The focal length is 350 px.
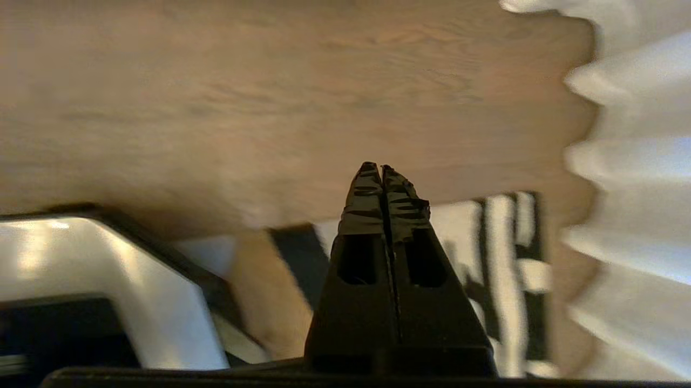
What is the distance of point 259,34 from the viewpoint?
659mm

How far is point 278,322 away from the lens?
68.4 cm

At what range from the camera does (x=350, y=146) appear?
2.278ft

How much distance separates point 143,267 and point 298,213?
0.309m

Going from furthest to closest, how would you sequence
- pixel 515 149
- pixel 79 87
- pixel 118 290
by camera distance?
pixel 515 149 > pixel 79 87 > pixel 118 290

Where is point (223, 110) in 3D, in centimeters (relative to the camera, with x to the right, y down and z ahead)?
(-23.3, -16.0, 65.3)

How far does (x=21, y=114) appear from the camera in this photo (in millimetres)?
599

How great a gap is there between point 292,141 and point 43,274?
0.419 m

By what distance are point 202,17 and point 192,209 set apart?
1.176 feet

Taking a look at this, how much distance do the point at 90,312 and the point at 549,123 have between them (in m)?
0.885

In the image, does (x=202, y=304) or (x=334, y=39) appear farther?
(x=334, y=39)

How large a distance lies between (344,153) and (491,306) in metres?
0.460

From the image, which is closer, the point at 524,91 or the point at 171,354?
the point at 171,354

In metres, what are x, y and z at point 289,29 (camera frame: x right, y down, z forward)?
(-0.112, -0.321, 0.667)

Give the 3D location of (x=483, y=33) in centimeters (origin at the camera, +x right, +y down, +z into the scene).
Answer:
(28.9, -34.4, 73.2)

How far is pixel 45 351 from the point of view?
40.3 cm

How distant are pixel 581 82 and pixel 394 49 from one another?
1.373ft

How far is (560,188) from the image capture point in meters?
0.773

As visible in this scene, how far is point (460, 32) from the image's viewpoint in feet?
2.372

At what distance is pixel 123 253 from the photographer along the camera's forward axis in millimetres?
412

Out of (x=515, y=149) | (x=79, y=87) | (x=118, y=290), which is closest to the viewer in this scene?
(x=118, y=290)

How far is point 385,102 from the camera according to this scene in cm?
70.2
